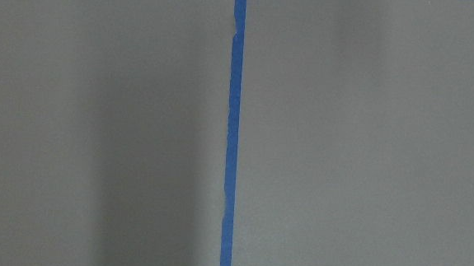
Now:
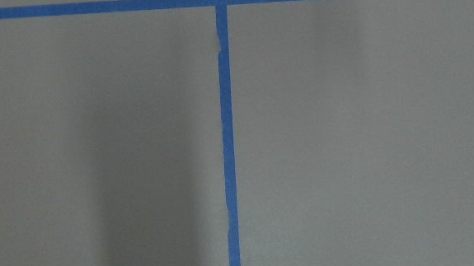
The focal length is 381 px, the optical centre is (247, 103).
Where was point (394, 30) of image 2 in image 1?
[415, 33]
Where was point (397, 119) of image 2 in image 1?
[408, 124]
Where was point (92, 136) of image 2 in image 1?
[97, 106]
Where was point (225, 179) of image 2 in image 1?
[226, 165]
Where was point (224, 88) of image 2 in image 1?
[235, 72]
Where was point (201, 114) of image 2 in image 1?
[209, 97]
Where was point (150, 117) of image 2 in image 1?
[157, 93]
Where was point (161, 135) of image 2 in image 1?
[167, 113]
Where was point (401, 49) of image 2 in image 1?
[420, 52]
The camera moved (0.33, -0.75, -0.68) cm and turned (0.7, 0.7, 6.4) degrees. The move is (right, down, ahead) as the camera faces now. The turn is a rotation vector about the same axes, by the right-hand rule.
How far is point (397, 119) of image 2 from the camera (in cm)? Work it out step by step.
Match in image 1: (408, 124)
Lens distortion: small
With the camera's turn undone = (408, 124) rotated by (-0.7, -0.7, -6.4) degrees = (404, 111)
Disparity in y = 111 - 119 = -8 px, too small to triangulate
Estimated depth ≈ 33.3 cm
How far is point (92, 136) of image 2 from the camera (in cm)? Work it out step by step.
Match in image 1: (97, 106)
Lens distortion: small
With the camera's turn undone = (97, 106) rotated by (-0.7, -0.7, -6.4) degrees = (93, 128)
Disparity in y = 128 - 136 = -8 px, too small to triangulate
Estimated depth ≈ 33.6 cm
